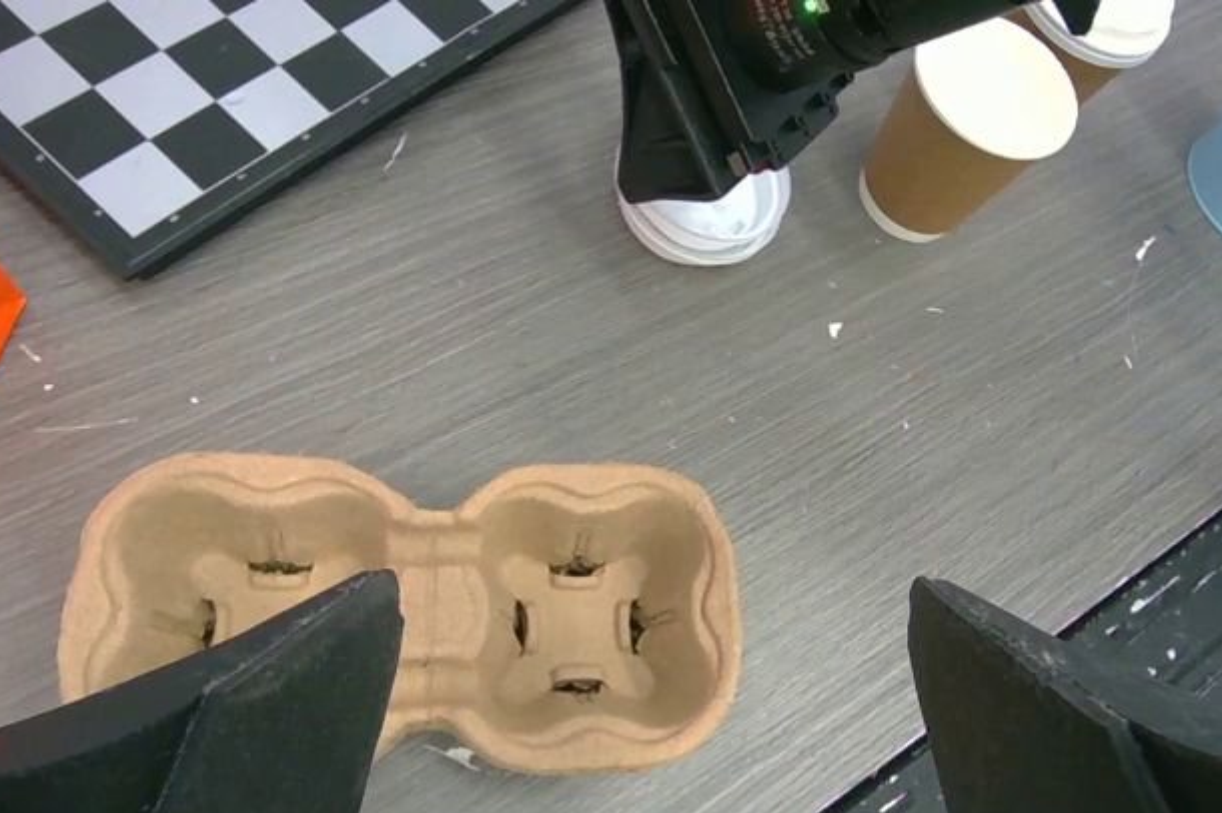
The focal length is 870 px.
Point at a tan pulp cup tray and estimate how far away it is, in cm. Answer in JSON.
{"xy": [569, 579], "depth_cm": 33.9}
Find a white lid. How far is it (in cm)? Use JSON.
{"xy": [994, 81], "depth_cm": 41.7}
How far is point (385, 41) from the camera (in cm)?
42.7
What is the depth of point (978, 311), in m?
0.488
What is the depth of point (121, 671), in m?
0.261
